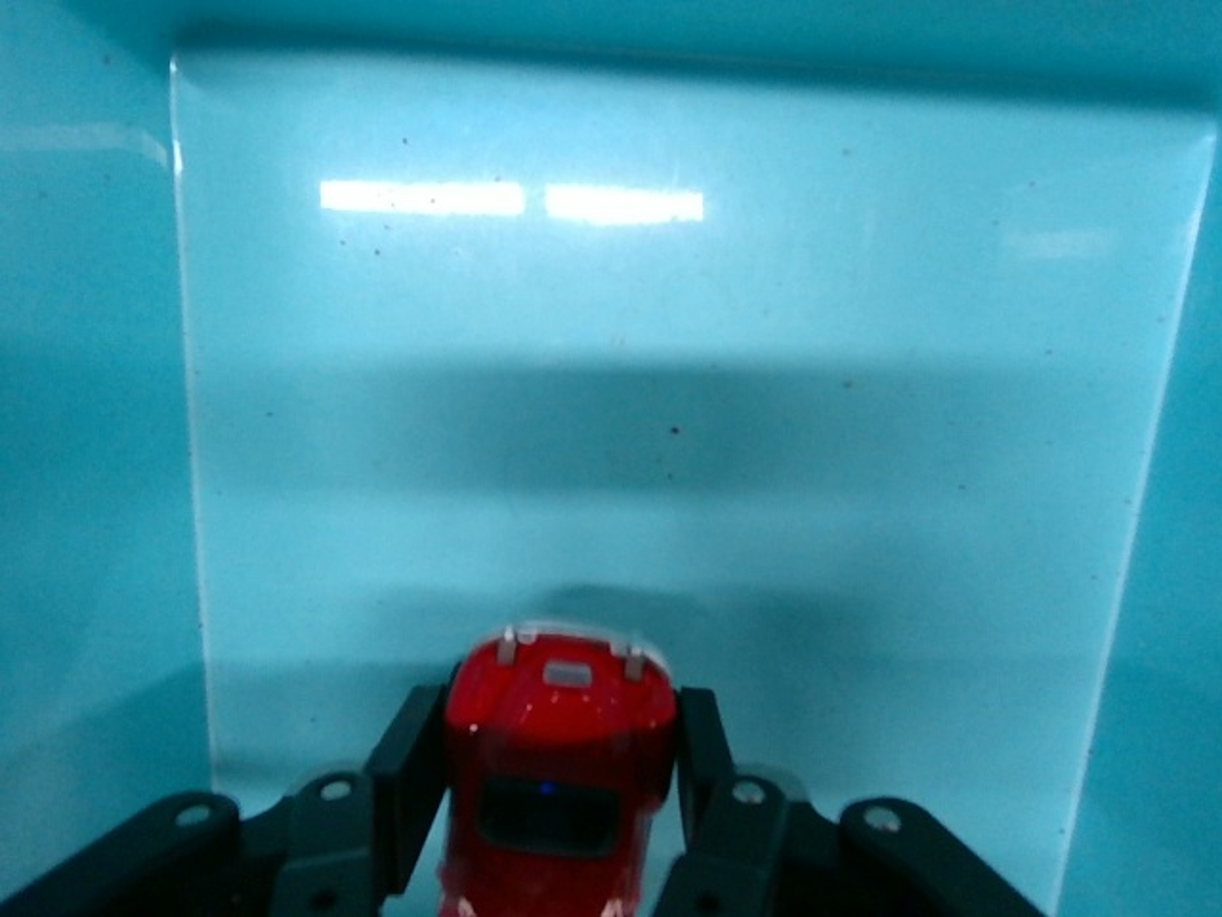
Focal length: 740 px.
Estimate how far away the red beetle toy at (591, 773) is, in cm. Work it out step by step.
True size: about 3.9 cm
Endpoints: (450, 772), (670, 775)
Size in pixels = sqrt((670 - 450)^2 + (775 - 772)^2) = 220 px
Distance = focal length * true size / size in pixels = 740 * 3.9 / 220 = 13.1 cm
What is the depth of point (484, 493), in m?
0.167
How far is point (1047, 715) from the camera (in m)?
0.181
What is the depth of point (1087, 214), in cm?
15.7
